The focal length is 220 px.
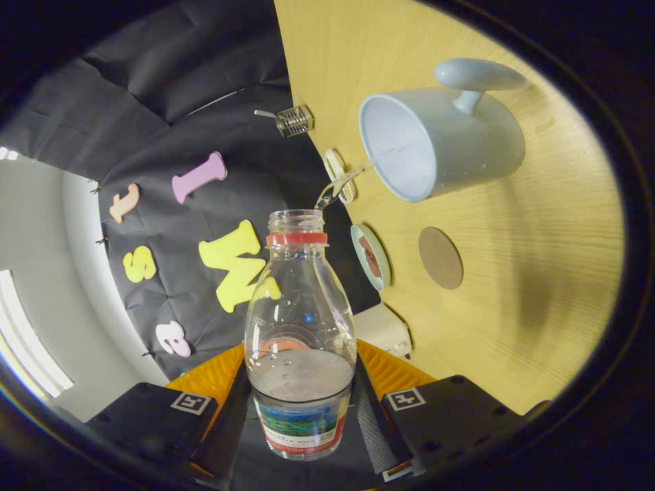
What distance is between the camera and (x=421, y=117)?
3.43 inches

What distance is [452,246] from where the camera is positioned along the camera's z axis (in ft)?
0.849

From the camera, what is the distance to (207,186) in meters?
0.837

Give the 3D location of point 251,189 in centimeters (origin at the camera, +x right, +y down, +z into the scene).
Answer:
(-29.7, -25.9, 83.2)

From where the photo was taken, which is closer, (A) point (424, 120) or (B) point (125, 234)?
(A) point (424, 120)

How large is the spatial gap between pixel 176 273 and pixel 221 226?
1.192 feet

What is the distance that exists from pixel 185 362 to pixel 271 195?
1.133 metres

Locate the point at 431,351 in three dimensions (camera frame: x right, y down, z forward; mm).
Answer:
(286, 311, 481)

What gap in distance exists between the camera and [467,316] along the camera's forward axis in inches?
10.46

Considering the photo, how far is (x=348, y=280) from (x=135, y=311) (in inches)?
48.45

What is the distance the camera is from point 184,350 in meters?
0.896

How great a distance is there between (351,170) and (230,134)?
0.646 meters

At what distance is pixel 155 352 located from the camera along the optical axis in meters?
0.904

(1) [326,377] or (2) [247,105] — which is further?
(2) [247,105]

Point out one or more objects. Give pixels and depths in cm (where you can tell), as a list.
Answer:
- small dish (371, 257)
- round brown coaster (440, 258): 30.3 cm
- light blue cup (441, 146): 9.2 cm
- clear wire holder (295, 120)
- clear plastic bottle (298, 320)
- white box (383, 329): 54.4 cm

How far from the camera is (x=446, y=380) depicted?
71mm

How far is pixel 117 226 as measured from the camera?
2.818ft

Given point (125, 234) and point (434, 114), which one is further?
point (125, 234)
